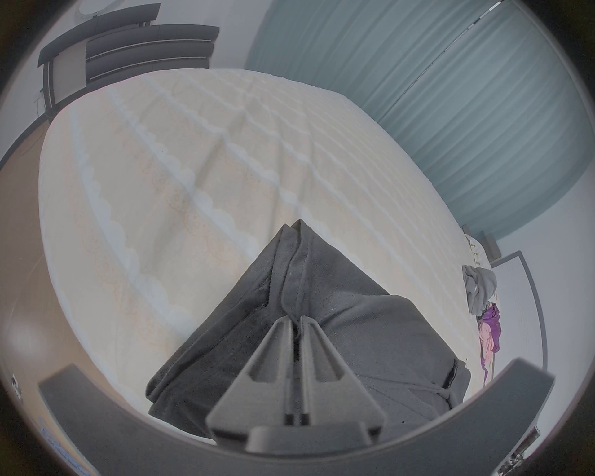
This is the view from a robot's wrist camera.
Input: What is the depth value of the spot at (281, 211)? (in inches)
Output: 6.5
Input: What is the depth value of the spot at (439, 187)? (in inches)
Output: 44.7
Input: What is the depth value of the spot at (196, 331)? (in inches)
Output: 3.4
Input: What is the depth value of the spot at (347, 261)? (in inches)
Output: 6.4
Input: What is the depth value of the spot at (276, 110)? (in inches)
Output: 10.7
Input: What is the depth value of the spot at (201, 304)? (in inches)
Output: 3.8
